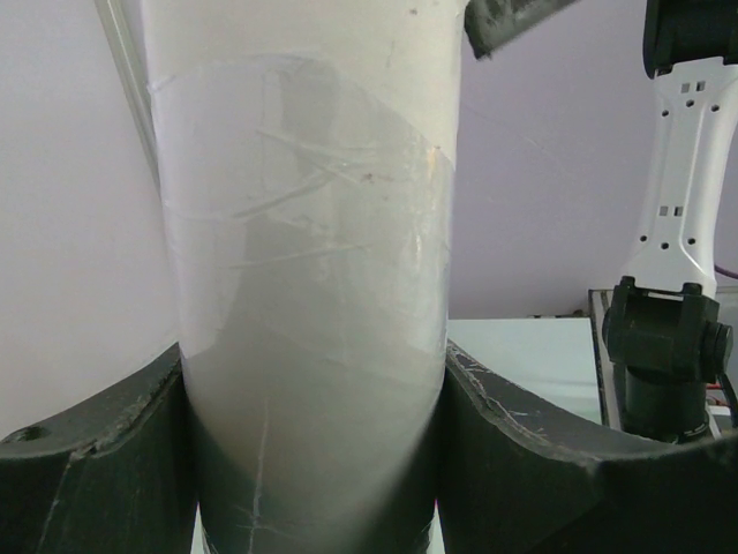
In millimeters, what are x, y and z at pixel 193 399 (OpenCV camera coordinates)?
(-35, 24, 96)

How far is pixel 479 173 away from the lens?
0.76m

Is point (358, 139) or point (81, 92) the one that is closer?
point (358, 139)

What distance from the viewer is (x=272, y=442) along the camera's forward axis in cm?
8.8

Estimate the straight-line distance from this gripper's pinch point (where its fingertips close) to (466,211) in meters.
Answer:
0.67

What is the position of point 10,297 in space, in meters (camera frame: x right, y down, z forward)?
(-0.502, 0.028, 0.652)

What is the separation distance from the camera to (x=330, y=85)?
0.07m

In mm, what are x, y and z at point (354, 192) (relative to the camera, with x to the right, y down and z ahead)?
(-2, -13, 78)

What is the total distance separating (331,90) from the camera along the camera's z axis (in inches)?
2.87

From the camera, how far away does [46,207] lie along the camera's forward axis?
70.9 cm

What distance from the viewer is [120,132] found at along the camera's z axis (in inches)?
33.18

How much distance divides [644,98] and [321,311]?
719mm

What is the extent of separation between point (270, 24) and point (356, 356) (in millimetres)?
53

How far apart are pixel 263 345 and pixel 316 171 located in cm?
3.0

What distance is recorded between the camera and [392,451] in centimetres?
9.4

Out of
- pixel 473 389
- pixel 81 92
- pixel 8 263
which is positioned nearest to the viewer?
pixel 473 389

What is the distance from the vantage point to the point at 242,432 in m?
0.09

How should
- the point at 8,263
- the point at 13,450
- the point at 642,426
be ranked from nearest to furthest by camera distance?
the point at 13,450 < the point at 642,426 < the point at 8,263

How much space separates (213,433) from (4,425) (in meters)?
0.74

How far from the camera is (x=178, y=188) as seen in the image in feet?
0.27

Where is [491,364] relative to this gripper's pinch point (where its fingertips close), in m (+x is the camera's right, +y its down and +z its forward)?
(0.171, 0.094, 0.504)

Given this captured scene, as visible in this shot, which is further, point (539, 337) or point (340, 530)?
point (539, 337)

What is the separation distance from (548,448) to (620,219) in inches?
29.45

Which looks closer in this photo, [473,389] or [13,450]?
[13,450]

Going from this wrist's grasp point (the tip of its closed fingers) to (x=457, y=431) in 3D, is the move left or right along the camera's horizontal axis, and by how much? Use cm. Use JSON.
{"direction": "right", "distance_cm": 3.2}

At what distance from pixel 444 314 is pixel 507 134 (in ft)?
2.25

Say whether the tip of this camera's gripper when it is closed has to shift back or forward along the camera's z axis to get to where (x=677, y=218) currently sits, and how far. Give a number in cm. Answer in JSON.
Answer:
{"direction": "forward", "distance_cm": 27.5}
